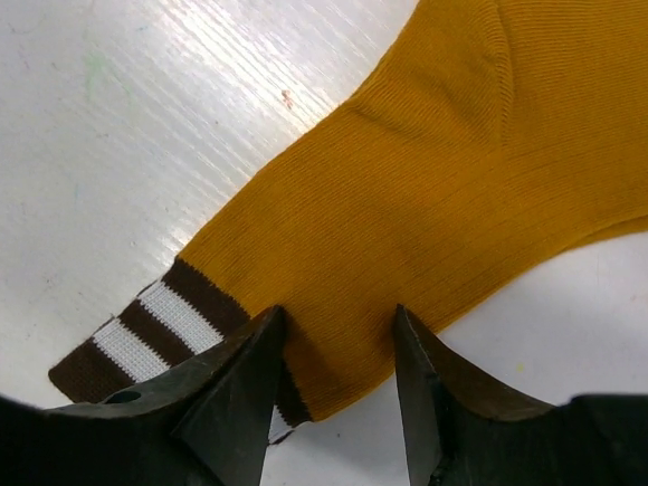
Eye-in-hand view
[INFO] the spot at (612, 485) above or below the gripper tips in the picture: Below
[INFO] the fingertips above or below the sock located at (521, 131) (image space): Below
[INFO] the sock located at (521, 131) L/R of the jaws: Right
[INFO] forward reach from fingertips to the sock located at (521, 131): 4.0cm
